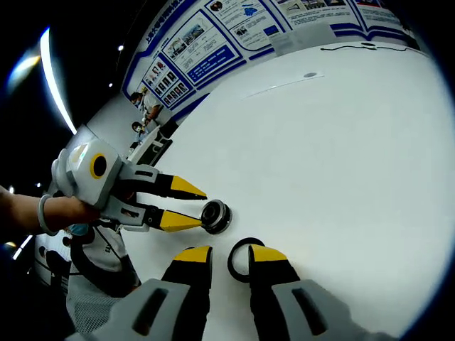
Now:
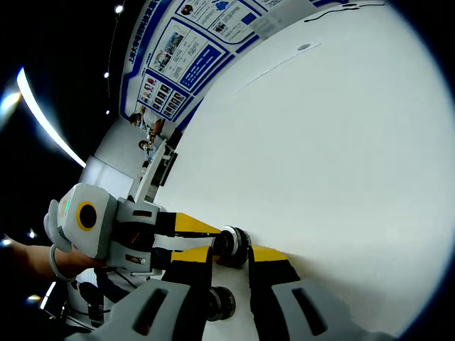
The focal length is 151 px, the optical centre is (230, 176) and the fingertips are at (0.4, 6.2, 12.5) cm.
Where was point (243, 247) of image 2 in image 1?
[225, 217]
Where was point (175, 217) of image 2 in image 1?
[172, 179]
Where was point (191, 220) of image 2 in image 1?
[185, 183]
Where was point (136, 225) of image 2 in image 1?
[137, 183]
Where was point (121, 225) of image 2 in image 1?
[123, 182]
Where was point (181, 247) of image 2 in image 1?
[172, 208]
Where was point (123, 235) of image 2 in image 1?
[121, 192]
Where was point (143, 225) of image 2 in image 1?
[144, 183]
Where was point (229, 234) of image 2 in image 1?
[218, 205]
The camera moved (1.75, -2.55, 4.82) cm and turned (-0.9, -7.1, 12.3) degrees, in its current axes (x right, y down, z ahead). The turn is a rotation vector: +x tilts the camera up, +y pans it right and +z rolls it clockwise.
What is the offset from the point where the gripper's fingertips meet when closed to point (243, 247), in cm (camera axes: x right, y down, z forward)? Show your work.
In image 1: (225, 217)
Lens distortion: too large to triangulate
Depth by eye ≈ 12.8 cm
Right of the camera ≈ 1.2 cm
Down from the camera ≈ 6.6 cm
From the fingertips = (right, down, depth) - fingertips = (1.2, 6.6, 12.8) - (0.4, 6.2, 12.5) = (0.8, 0.4, 0.3) cm
Would closing now pinch that exact spot? yes
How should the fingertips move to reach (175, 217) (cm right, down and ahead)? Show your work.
In image 1: (172, 179)
Lens distortion: too large to triangulate
Depth by eye ≈ 14.2 cm
Right of the camera ≈ -5.5 cm
Down from the camera ≈ 4.2 cm
From the fingertips = (right, down, depth) - fingertips = (-5.5, 4.2, 14.2) - (0.4, 6.2, 12.5) = (-5.9, -2.0, 1.7) cm
Would closing now pinch that exact spot? no
